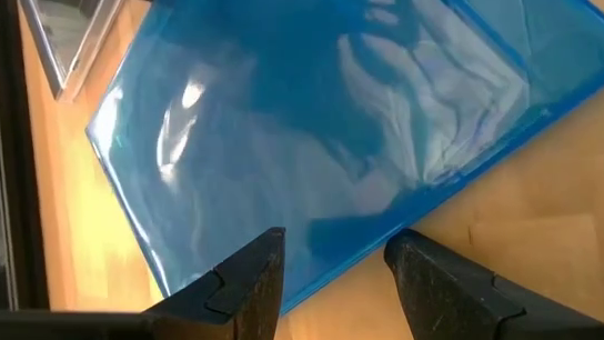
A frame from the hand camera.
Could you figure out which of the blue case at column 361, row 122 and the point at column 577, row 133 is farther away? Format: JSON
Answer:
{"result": "blue case at column 361, row 122"}
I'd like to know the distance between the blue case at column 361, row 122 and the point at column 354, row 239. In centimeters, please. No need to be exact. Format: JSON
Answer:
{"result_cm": 3}
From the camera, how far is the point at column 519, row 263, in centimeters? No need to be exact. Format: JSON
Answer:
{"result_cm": 9}
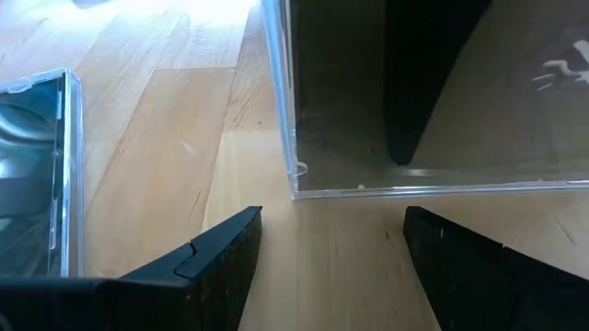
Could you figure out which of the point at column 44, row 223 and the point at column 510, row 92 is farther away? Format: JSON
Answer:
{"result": "point at column 44, row 223"}
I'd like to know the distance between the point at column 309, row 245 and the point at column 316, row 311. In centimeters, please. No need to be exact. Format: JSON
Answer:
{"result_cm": 2}
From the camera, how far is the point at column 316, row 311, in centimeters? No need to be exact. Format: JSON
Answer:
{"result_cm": 10}
